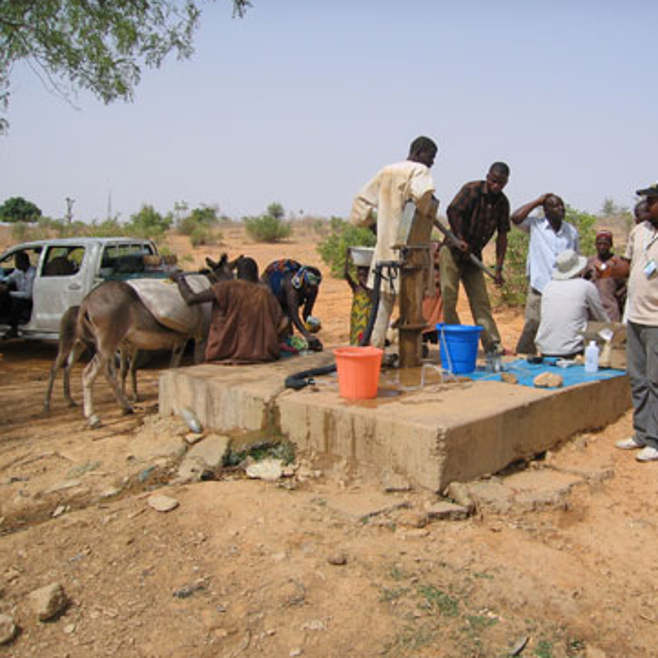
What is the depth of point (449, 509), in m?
3.777
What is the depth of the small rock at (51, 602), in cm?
289.8
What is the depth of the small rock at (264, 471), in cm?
433.2
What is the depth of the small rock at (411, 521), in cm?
370.3
